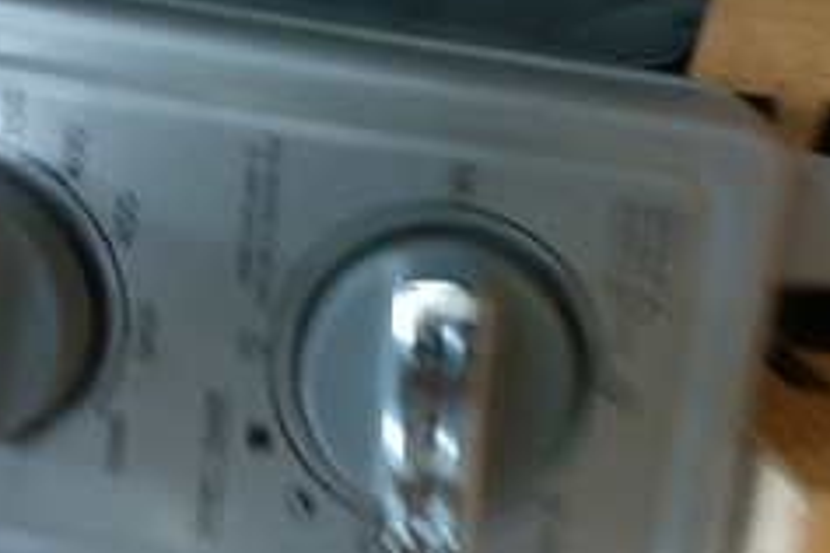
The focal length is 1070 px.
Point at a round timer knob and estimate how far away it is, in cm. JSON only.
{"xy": [19, 292], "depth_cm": 12.8}
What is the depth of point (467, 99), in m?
0.134
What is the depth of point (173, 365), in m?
0.137
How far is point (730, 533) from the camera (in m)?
0.150
